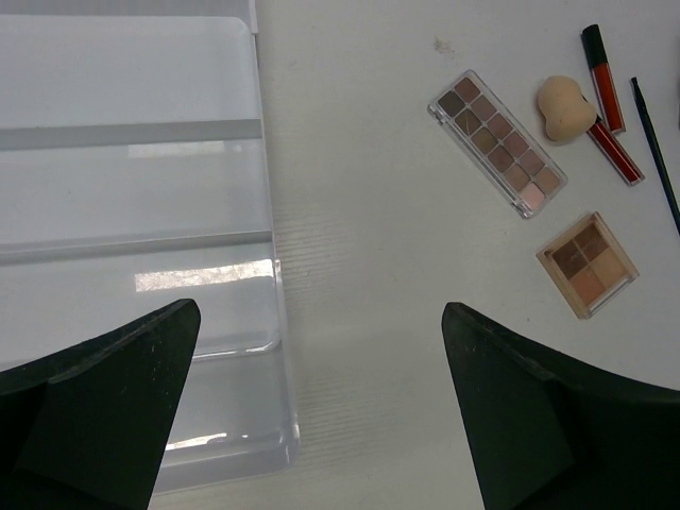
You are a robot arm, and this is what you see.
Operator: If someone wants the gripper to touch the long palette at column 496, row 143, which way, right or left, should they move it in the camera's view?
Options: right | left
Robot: right
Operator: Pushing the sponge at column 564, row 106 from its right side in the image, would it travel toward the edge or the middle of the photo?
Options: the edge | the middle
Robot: the middle
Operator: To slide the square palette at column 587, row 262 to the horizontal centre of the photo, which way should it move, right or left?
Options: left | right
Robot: left
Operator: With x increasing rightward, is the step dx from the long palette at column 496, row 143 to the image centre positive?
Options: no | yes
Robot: no
